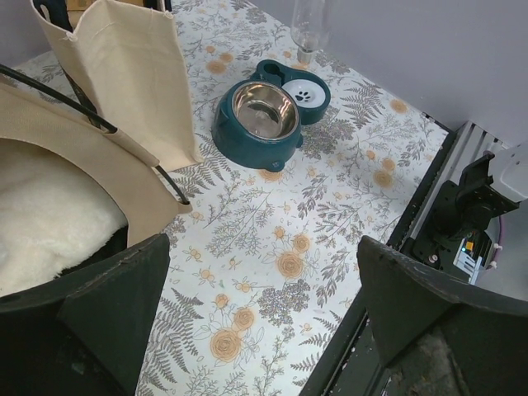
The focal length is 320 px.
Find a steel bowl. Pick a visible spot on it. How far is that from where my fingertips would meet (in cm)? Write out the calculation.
Where the fingertips would meet: at (261, 242), depth ~ 14.9 cm
Steel bowl: at (265, 109), depth ~ 58.8 cm
Forward = object depth - fingertip depth = 58.8 - 14.9 = 43.9 cm
Right of the fingertips ~ 0.2 cm
Down from the fingertips ~ -18.7 cm
Distance = sqrt(forward**2 + right**2 + down**2) = sqrt(43.9**2 + 0.2**2 + (-18.7)**2) = 47.7 cm
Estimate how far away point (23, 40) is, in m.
0.553
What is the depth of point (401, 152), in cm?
65.3
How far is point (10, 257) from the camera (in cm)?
32.8
